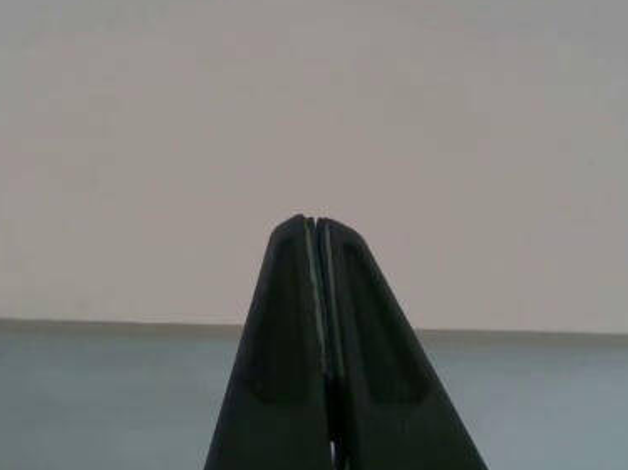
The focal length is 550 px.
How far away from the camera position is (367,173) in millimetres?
383

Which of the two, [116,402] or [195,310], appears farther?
[116,402]

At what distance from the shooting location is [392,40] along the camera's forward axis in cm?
49.6

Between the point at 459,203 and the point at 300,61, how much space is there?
7.67 inches

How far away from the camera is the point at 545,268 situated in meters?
0.345

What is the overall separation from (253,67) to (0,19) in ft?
0.866

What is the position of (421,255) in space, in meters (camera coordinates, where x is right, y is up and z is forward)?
(0.065, -0.013, 0.341)

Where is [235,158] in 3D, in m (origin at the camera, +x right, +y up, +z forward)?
(-0.057, 0.055, 0.388)

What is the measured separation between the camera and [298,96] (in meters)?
0.438

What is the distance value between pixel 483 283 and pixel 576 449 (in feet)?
0.744

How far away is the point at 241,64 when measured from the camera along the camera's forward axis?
46.6cm

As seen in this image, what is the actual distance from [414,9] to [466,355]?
1.138ft

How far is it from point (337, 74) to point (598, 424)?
13.37 inches

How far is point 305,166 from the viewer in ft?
1.265

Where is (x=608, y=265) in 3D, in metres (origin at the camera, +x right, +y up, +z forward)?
(0.181, -0.019, 0.349)

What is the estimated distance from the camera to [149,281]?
1.073ft

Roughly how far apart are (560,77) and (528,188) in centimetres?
13.7

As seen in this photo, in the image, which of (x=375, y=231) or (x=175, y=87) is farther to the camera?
(x=175, y=87)

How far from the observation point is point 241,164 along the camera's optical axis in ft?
1.255

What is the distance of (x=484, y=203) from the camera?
37.2cm
